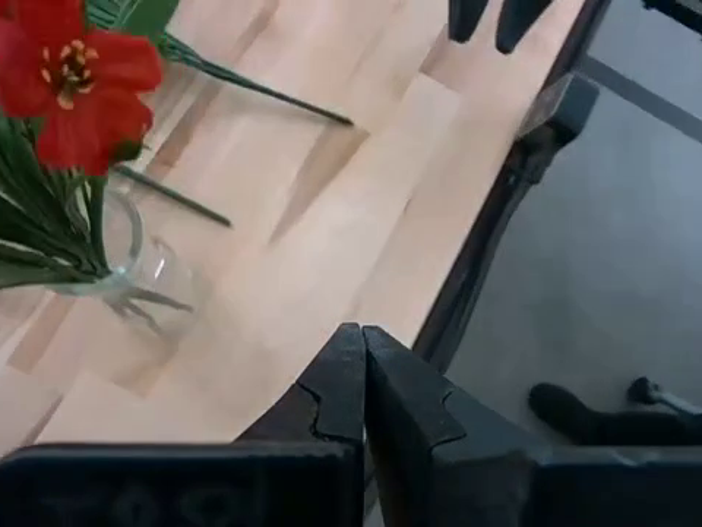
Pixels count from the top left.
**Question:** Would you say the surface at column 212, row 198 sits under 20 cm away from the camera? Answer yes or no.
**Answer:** No.

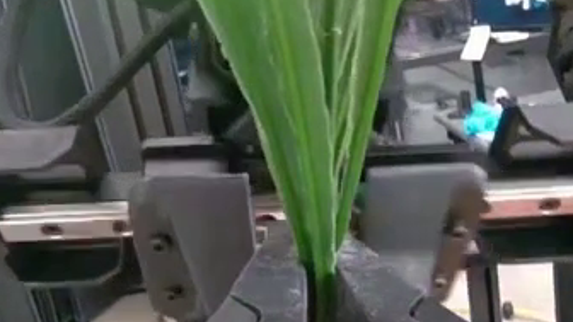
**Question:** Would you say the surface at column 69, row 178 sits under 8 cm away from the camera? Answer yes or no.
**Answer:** No.

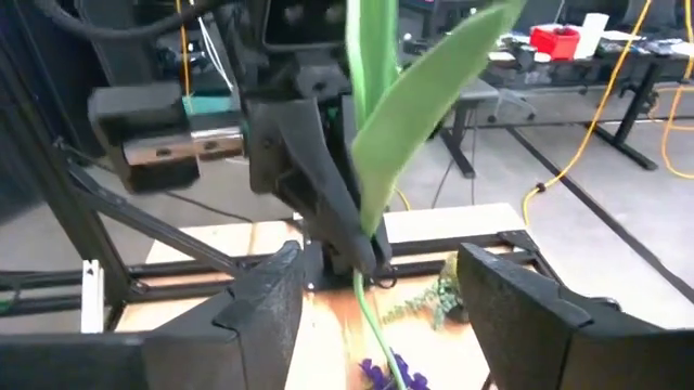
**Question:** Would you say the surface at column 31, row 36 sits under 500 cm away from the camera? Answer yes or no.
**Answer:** Yes.

